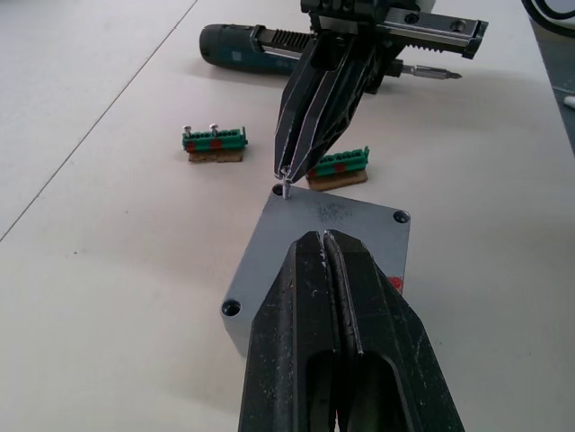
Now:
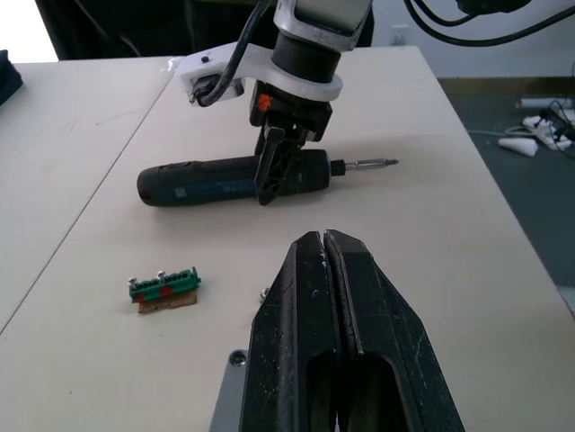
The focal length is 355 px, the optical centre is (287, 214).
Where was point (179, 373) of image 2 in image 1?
[218, 219]
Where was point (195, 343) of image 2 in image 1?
[235, 198]
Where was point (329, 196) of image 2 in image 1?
[383, 92]
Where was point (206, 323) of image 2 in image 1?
[247, 184]
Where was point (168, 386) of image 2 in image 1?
[207, 228]
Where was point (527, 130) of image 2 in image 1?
out of view
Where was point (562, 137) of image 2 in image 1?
out of view
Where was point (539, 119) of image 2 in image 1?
out of view
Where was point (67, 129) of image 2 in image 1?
out of view
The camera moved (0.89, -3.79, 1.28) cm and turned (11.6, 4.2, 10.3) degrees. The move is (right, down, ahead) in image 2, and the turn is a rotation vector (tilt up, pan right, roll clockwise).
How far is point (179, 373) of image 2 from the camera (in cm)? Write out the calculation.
In image 1: (218, 219)
Lens distortion: small
Corrected for the turn = (218, 219) rotated by (-11.6, -4.2, -10.3) degrees = (197, 308)
Parallax in y = 308 - 373 = -65 px
Pixels from centre = 308 - 214 = 94 px
Depth = (focal length · move down - pixels from centre · move ahead) / parallax = (355 · (-3.79) - 94 · 1.28) / (-65) = (-1345.45 - 120.32) / (-65) = -1465.77 / (-65) = 22.6 cm
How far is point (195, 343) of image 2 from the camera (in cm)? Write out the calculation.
In image 1: (235, 198)
Lens distortion: small
Corrected for the turn = (235, 198) rotated by (-11.6, -4.2, -10.3) degrees = (212, 283)
Parallax in y = 283 - 343 = -60 px
Pixels from centre = 283 - 214 = 69 px
Depth = (focal length · move down - pixels from centre · move ahead) / parallax = (355 · (-3.79) - 69 · 1.28) / (-60) = (-1345.45 - 88.32) / (-60) = -1433.77 / (-60) = 23.9 cm
